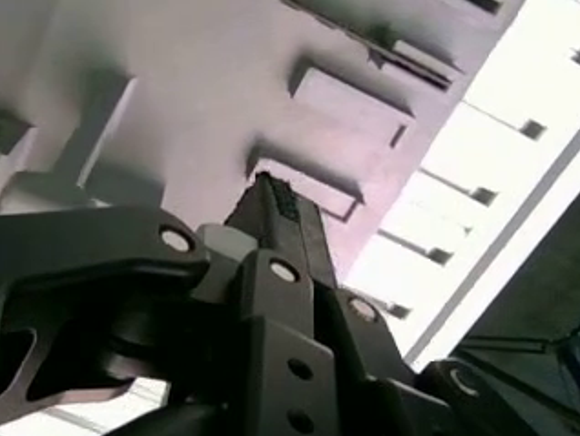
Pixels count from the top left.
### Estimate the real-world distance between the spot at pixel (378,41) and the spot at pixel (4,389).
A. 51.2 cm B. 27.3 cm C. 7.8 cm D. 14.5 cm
B

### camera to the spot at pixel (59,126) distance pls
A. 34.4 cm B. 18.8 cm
A

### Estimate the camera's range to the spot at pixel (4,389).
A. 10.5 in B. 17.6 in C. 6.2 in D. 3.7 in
D

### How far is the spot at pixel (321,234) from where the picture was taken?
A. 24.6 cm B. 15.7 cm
B

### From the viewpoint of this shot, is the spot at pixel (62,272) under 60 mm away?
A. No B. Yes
A

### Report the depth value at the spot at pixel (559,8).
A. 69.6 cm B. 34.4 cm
B

